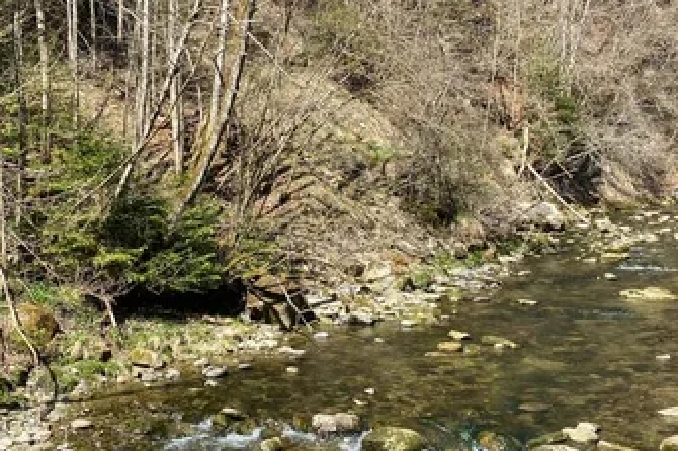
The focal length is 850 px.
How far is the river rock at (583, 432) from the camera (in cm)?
797.3
